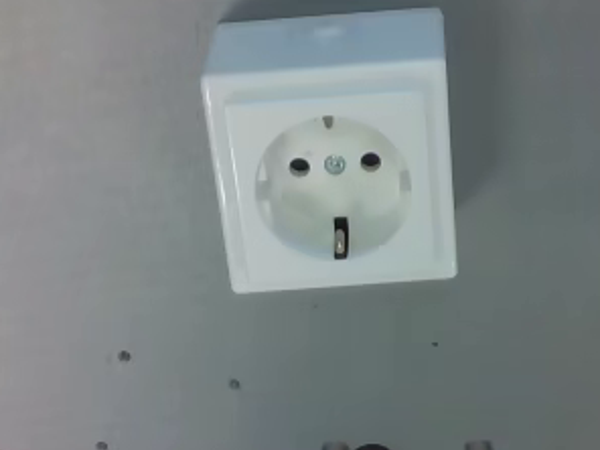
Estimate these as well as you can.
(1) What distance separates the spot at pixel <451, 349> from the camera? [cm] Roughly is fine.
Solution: about 39 centimetres
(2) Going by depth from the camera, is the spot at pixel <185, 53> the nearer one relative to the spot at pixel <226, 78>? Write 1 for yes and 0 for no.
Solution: 0
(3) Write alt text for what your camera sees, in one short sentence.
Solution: A white square power socket mounted on a plain grey surface with a few small holes.
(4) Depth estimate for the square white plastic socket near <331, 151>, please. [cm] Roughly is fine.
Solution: about 32 centimetres
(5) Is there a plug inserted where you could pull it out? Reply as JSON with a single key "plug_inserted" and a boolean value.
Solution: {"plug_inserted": false}
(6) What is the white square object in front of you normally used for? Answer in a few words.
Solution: Plugging in electrical devices
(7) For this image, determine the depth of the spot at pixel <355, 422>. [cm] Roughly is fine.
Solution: about 40 centimetres
